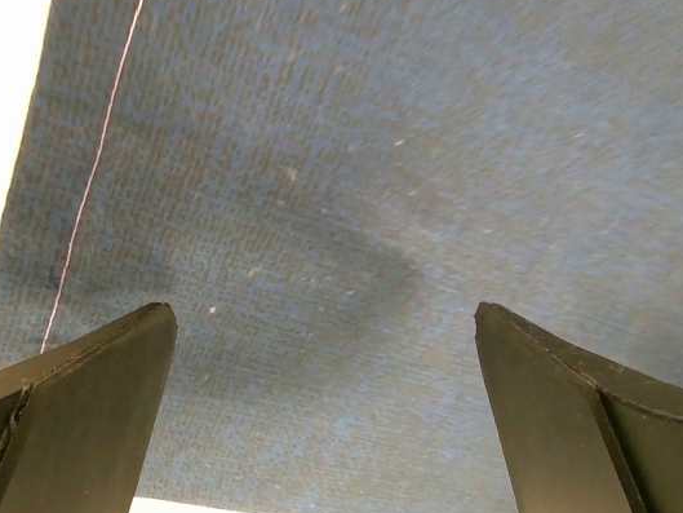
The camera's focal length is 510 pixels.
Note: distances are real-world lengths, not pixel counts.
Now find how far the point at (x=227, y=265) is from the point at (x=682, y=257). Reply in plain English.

Somewhere around 0.175 meters.

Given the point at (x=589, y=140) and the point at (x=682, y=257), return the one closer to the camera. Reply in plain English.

Looks like the point at (x=589, y=140).

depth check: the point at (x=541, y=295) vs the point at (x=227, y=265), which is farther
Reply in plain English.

Looks like the point at (x=541, y=295).

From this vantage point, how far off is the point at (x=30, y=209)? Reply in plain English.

Around 0.143 meters.

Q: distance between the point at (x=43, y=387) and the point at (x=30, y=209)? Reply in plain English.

Approximately 0.077 meters.

